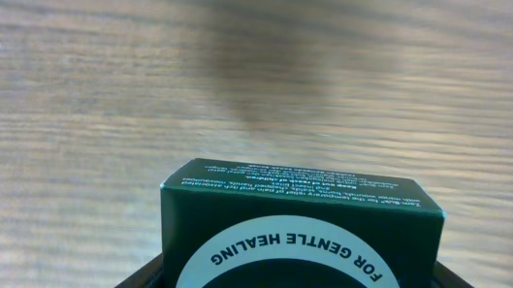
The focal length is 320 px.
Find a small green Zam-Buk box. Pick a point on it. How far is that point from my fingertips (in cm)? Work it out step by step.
Where the fingertips would meet: pixel (279, 263), depth ≈ 9.5 cm
Small green Zam-Buk box: pixel (301, 244), depth ≈ 7.0 cm
Forward = object depth - fingertip depth = 7.0 - 9.5 = -2.5 cm
Right of the fingertips ≈ 0.5 cm
Down from the fingertips ≈ -1.3 cm
Straight-line distance = √(forward² + right² + down²) = √((-2.5)² + 0.5² + (-1.3)²) = 2.9 cm
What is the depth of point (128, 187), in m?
0.202
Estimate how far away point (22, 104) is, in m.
0.192
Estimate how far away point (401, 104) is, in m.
0.205
